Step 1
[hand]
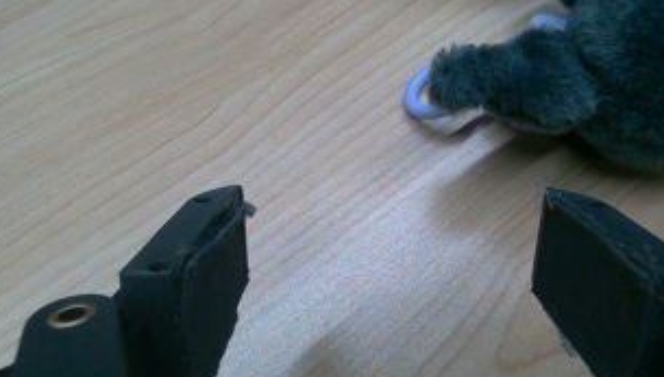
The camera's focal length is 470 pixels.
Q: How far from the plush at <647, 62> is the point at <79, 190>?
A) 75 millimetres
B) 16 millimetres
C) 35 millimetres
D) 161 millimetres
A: D
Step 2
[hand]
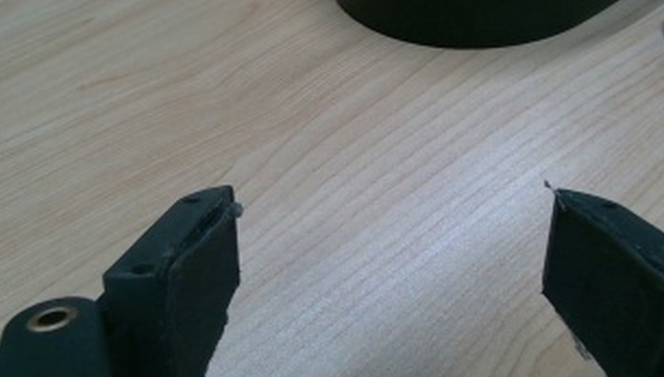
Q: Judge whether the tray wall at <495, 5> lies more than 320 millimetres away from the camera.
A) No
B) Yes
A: A
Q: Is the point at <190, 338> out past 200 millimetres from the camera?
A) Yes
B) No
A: B
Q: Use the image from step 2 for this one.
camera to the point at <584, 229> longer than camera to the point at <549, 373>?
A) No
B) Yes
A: A
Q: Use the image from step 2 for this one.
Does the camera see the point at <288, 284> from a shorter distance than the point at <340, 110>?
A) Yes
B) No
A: A
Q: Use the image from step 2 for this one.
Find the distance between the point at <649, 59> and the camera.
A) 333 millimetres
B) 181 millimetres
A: B
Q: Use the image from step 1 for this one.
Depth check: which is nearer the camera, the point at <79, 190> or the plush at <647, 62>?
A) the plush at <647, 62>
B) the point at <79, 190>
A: A
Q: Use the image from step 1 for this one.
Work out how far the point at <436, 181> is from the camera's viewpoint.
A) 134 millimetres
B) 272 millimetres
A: A
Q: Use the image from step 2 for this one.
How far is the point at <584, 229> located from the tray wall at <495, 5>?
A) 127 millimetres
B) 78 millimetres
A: A
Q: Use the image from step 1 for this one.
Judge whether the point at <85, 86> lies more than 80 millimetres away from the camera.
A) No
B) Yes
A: B
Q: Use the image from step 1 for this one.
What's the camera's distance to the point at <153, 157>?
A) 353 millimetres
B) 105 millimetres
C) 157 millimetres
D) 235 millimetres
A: C
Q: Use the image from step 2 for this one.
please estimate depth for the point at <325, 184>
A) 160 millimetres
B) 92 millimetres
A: A
